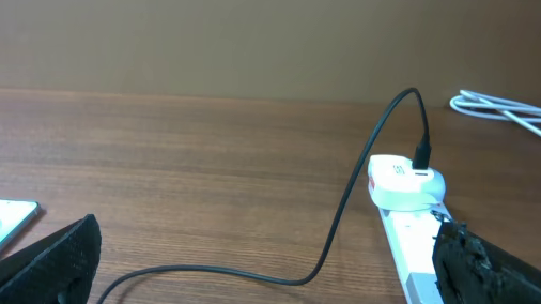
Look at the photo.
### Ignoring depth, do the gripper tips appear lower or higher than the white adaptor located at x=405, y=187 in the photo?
lower

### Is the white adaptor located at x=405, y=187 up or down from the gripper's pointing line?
down

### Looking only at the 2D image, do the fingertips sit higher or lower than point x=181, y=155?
lower

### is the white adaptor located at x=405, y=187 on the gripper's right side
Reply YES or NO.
YES

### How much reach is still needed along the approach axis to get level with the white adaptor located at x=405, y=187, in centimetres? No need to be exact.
about 20 cm

